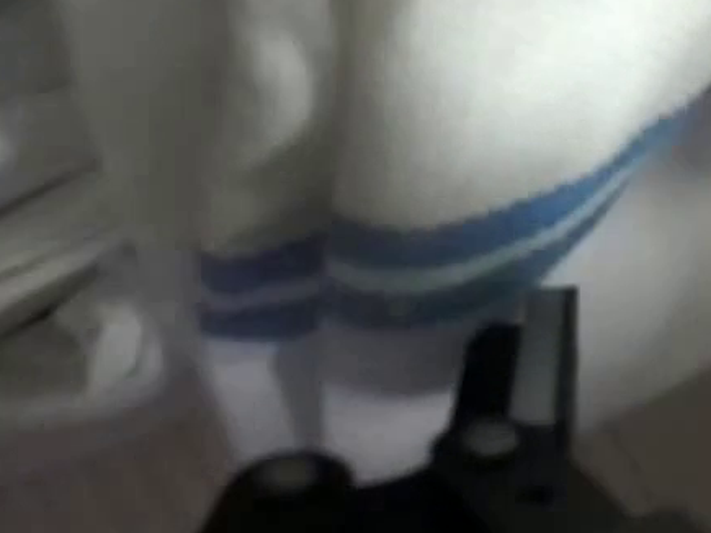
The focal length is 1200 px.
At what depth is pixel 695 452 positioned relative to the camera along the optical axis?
33.8cm

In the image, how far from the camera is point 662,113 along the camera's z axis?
0.400 feet

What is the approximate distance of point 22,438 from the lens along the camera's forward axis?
0.861 ft

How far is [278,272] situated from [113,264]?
0.069 m

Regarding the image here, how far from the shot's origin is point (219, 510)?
0.113 meters

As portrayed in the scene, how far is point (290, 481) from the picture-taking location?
113mm

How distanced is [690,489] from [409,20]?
0.869 feet

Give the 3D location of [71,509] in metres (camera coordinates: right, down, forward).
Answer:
(-0.064, 0.056, 0.304)

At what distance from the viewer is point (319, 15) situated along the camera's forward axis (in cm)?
10.9

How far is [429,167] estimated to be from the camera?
11.6 cm

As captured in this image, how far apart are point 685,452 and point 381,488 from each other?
235 millimetres

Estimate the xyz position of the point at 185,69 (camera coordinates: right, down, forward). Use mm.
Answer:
(-16, -19, 123)

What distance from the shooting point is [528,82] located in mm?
110

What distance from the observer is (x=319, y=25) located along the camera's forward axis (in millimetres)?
110

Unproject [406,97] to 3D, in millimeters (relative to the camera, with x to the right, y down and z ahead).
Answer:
(5, -15, 109)
